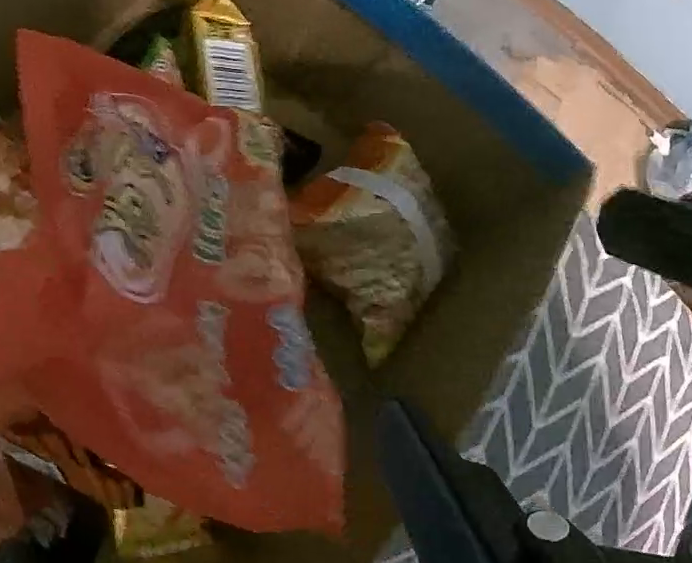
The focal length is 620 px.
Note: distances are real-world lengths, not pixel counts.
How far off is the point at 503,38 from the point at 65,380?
54.48 inches

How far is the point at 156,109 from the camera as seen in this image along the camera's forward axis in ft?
0.548

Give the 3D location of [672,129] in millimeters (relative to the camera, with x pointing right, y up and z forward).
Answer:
(900, 369, 1446)

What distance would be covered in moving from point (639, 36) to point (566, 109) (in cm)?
27.8

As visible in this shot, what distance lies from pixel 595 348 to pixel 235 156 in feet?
0.880

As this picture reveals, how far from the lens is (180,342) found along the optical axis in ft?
0.493

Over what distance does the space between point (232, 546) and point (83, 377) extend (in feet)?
0.489

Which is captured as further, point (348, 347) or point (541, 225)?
point (348, 347)

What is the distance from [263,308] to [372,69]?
0.143m

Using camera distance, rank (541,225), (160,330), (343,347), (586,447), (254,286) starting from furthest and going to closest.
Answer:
(586,447)
(343,347)
(541,225)
(254,286)
(160,330)

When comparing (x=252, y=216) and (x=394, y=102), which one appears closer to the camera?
(x=252, y=216)

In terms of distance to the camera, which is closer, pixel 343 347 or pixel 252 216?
pixel 252 216

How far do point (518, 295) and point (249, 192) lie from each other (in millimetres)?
105

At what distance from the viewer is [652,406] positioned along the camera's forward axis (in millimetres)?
372

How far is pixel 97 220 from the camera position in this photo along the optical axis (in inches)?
5.37

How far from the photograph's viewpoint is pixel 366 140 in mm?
277

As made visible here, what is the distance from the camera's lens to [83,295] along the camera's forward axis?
134 mm

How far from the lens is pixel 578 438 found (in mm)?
345

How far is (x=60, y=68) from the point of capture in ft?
0.532

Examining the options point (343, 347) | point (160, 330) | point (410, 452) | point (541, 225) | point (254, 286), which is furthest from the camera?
point (343, 347)

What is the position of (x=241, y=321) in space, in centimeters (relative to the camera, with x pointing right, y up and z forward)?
(-2.8, -1.1, 16.4)

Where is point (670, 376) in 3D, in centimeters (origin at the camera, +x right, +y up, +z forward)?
(22.9, -6.6, 38.0)

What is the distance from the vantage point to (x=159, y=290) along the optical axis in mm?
148
